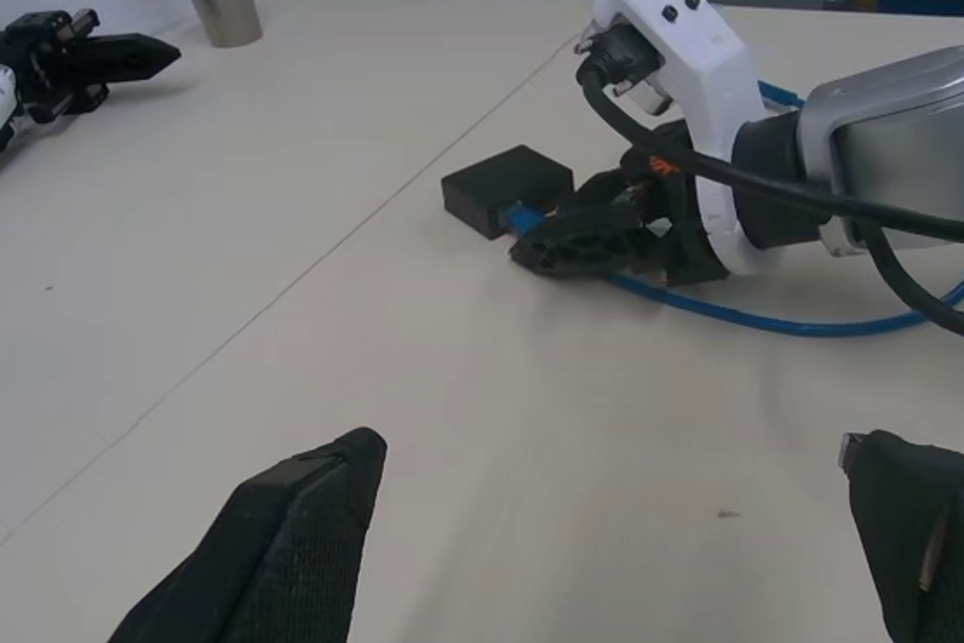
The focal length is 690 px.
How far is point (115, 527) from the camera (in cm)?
23.2
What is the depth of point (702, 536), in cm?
21.3
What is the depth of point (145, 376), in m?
0.286
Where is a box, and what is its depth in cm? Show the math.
Position in the image: (508, 186)
Opposite edges: (451, 215), (565, 166)
Size in pixels = sqrt((565 - 451)**2 + (215 - 166)**2) = 124 px
Actual size ~ 6.3 cm
Distance from the camera = focal length * actual size / size in pixels = 690 * 6.3 / 124 = 35.1 cm
